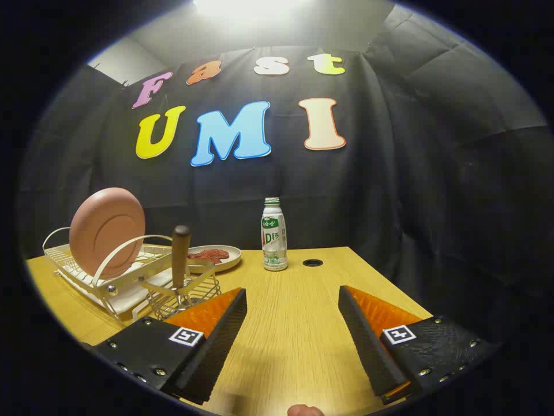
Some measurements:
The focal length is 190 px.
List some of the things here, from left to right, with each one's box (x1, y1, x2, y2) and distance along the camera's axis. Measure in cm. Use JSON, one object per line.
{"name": "yellow letter U", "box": [136, 106, 186, 159], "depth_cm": 64.2}
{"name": "white plate", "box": [188, 245, 241, 273], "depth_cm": 54.0}
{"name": "blue letter M", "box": [190, 101, 271, 166], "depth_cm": 65.5}
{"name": "white green bottle", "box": [261, 197, 288, 271], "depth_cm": 42.2}

